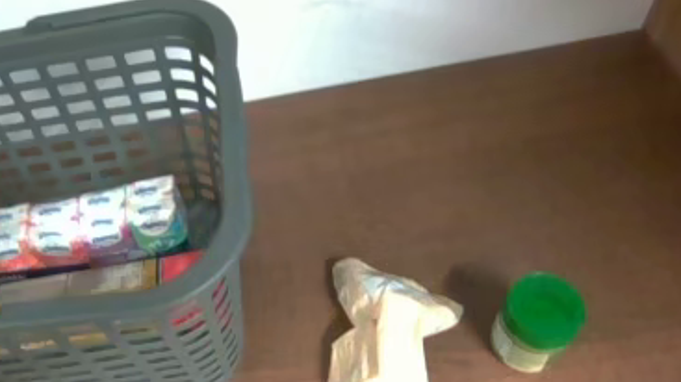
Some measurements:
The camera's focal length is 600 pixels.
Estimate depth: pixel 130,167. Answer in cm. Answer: 63.7 centimeters
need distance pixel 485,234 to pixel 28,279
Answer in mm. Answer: 504 millimeters
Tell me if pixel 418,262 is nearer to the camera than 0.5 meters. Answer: no
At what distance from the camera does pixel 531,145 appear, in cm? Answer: 77.3 centimeters
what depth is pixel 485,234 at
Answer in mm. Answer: 695 millimeters
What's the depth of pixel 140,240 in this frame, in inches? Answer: 23.9 inches
